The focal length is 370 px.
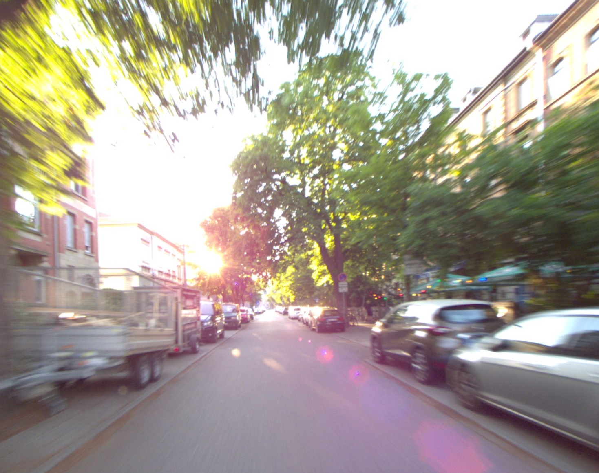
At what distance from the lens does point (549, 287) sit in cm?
1144

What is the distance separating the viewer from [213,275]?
32953 millimetres

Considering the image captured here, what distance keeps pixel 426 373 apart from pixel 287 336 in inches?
543

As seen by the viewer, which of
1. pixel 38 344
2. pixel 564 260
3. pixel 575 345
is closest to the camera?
pixel 575 345

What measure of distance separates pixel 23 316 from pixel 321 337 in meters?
15.2

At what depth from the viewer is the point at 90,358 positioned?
5339 mm

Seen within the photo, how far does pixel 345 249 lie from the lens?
26.5m

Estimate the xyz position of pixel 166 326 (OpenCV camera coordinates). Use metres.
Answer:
(-3.13, 2.10, 8.22)

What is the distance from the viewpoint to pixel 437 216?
11.0m

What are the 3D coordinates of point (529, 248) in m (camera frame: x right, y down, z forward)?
(6.13, 0.42, 10.71)

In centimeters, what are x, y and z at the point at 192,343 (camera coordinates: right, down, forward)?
(-367, 360, 1184)

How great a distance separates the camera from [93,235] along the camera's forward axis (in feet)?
81.1

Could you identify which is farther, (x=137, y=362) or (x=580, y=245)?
(x=580, y=245)

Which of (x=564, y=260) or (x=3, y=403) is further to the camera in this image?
(x=564, y=260)

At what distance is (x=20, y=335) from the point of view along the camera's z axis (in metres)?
5.47

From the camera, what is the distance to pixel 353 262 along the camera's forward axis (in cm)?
3172

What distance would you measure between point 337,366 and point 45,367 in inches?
274

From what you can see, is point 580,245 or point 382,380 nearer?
point 382,380

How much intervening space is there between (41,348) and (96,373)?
38.7 inches

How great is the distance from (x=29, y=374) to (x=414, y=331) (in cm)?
678

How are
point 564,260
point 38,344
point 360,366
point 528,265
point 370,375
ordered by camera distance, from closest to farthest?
point 38,344
point 370,375
point 360,366
point 564,260
point 528,265

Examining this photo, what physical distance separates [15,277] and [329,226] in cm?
2188

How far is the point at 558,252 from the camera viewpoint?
1032cm
